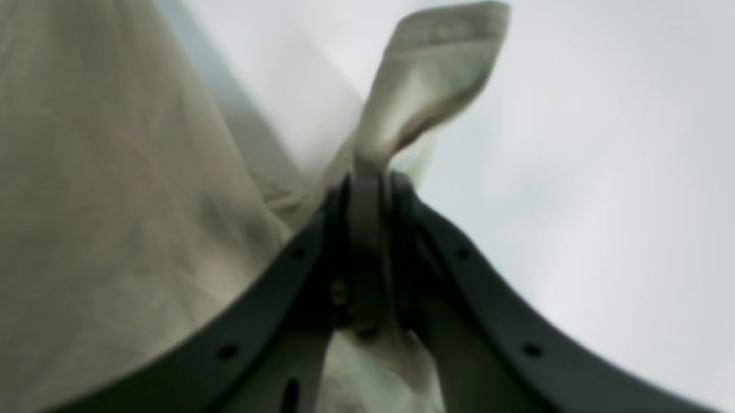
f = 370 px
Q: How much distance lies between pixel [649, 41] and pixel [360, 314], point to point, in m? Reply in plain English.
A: Roughly 0.260 metres in a straight line.
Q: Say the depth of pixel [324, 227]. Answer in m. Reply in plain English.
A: I'd estimate 0.093 metres.
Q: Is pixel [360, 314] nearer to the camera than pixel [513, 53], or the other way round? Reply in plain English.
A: It looks like pixel [360, 314] is nearer.
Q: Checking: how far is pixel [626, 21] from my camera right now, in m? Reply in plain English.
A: About 0.231 metres.
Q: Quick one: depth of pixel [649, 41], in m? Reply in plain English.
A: 0.231 metres.
